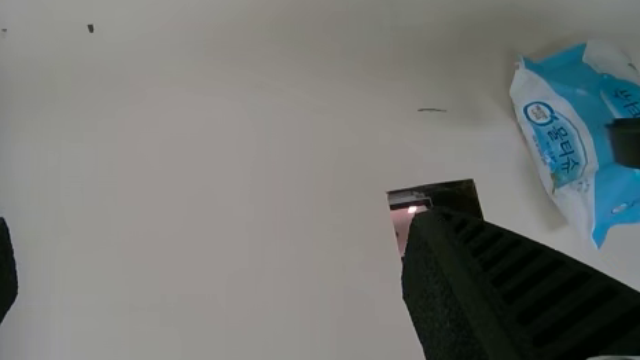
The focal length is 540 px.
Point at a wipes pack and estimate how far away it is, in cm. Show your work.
Position in the image: (569, 94)
Edge pixels: (565, 51), (632, 222)
Apparent size = √((632 − 565)² + (222 − 51)²) = 184 px
Actual size ≈ 13.2 cm
Distance = focal length × actual size ÷ apparent size = 540 × 13.2 ÷ 184 = 38.7 cm
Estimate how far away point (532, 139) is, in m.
0.40
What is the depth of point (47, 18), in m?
0.38
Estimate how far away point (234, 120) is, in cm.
37.9
